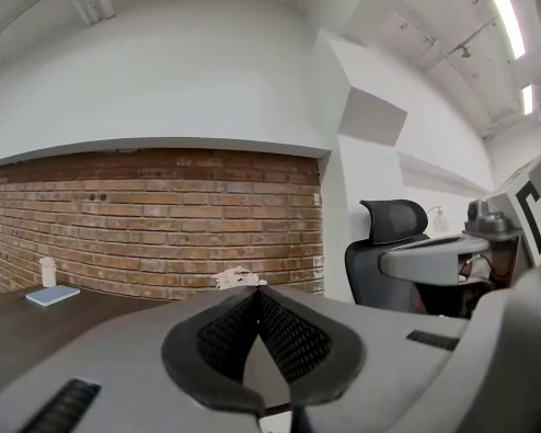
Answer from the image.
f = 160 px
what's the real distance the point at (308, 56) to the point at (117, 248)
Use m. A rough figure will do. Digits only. 1.54
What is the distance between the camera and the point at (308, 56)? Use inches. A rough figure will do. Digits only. 31
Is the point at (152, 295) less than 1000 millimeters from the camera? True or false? true
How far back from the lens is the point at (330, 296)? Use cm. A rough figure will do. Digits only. 74
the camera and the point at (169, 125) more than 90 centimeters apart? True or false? false
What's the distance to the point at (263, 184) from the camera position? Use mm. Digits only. 772
